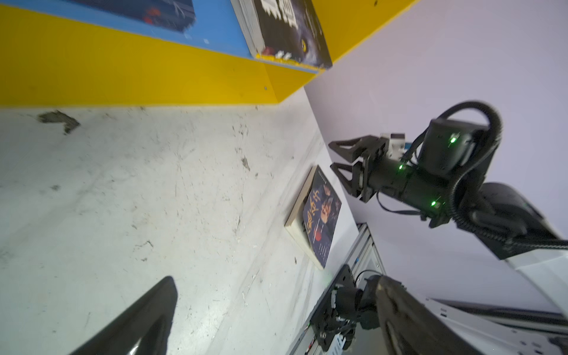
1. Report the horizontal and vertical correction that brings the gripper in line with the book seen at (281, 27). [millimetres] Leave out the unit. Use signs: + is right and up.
(8, 137)
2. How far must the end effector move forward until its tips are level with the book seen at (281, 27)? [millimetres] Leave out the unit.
287
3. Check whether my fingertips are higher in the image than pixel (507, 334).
Yes.
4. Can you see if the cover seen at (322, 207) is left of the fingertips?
No.
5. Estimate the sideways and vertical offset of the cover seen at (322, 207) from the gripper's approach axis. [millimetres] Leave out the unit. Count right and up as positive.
(119, -217)
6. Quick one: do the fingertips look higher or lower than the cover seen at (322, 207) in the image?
Lower.
